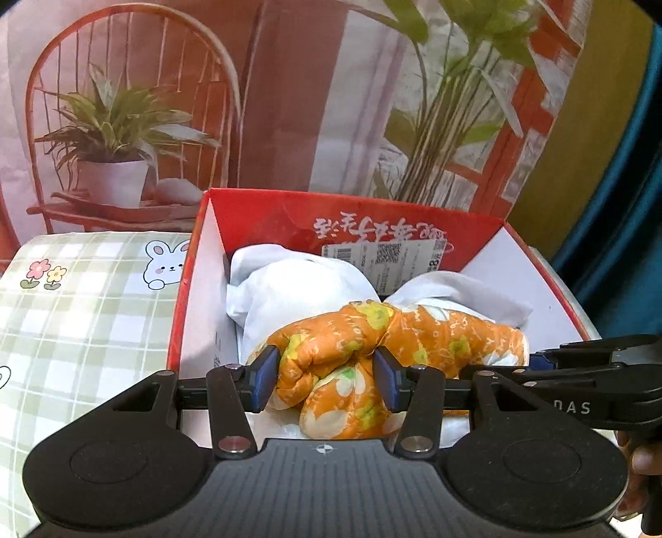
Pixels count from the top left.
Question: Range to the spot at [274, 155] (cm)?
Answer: 42.1

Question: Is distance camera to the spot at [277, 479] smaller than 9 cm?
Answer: yes

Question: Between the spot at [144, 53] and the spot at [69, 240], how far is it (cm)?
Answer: 27.9

